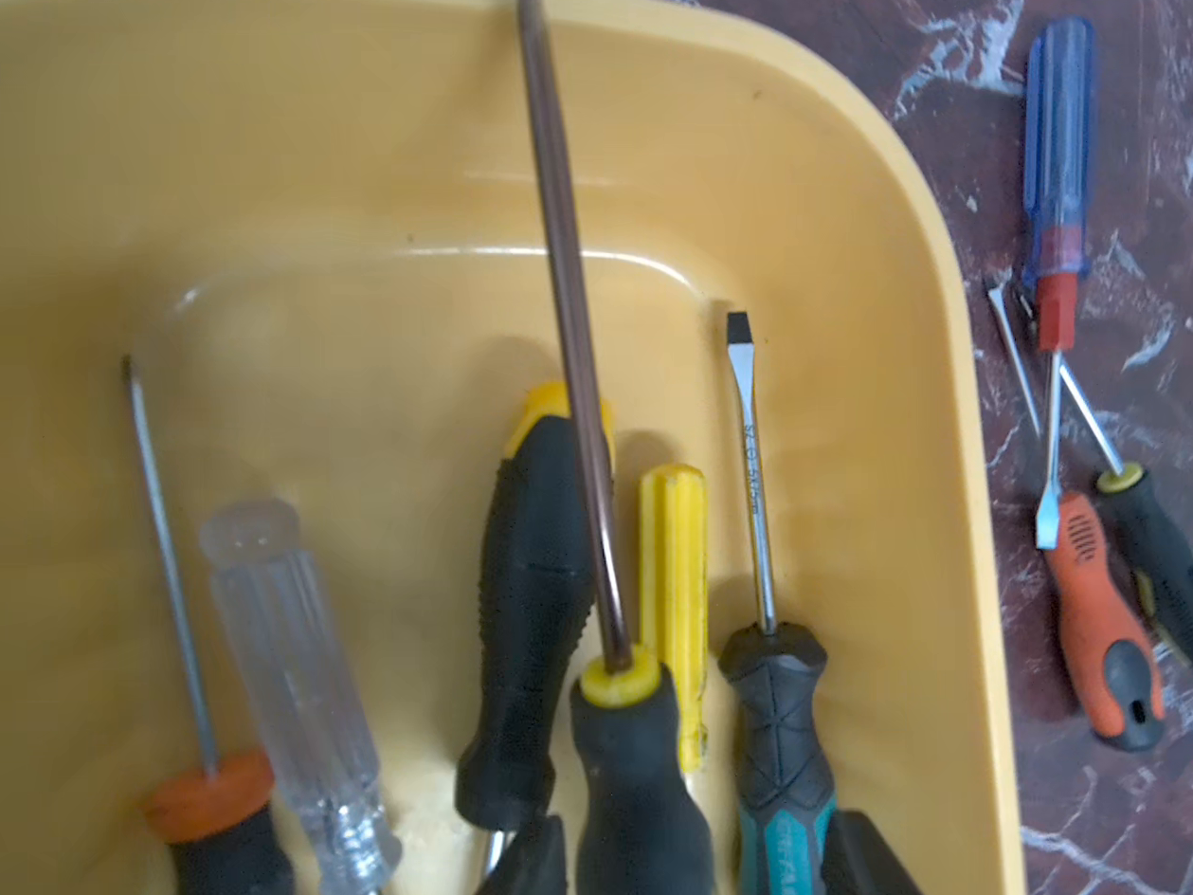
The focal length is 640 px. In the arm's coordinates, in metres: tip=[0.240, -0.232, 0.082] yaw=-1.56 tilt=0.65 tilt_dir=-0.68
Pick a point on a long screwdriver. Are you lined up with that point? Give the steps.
Long screwdriver: pixel (622, 690)
Where the gripper would land if it went straight down: (680, 824)
Error right in the image ≈ -0.008 m
Error up in the image ≈ 0.019 m
Image right, in the arm's axes = (cos(yaw), sin(yaw)) = (cos(-1.56), sin(-1.56)) = (0.011, -1.000)
Image up, in the arm's axes = (-sin(yaw), cos(yaw)) = (1.000, 0.011)
Move = error right * image right + error up * image up = -0.008 * (0.011, -1.000) + 0.019 * (1.000, 0.011) = (0.019, 0.008) m
Target = tip + move = (0.240, -0.232) + (0.019, 0.008) = (0.259, -0.224) m
Length of the move = sqrt(0.019^2 + 0.008^2) = 0.021 m
Lined up (within 0.02 m)? 0.021 >= 0.02, so no
